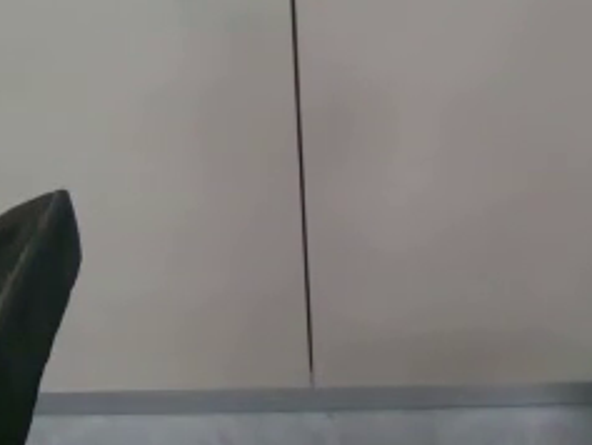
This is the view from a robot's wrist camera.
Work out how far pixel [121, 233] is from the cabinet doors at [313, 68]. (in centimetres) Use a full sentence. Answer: Pixel [121, 233] and the cabinet doors at [313, 68] sit about 20.4 centimetres from each other.
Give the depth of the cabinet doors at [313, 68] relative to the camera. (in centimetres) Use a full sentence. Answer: The cabinet doors at [313, 68] has a depth from the camera of 53.1 centimetres.
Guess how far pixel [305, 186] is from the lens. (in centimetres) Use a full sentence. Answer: Looking through the camera, pixel [305, 186] is about 59.9 centimetres away.
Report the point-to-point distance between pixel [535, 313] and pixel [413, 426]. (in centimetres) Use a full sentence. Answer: Going straight from pixel [535, 313] to pixel [413, 426] covers 22.3 centimetres.
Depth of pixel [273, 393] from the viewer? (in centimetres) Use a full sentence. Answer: Pixel [273, 393] sits 86.3 centimetres from the camera.
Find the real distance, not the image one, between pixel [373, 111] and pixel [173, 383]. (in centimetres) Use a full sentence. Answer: The actual distance between pixel [373, 111] and pixel [173, 383] is close to 34.4 centimetres.
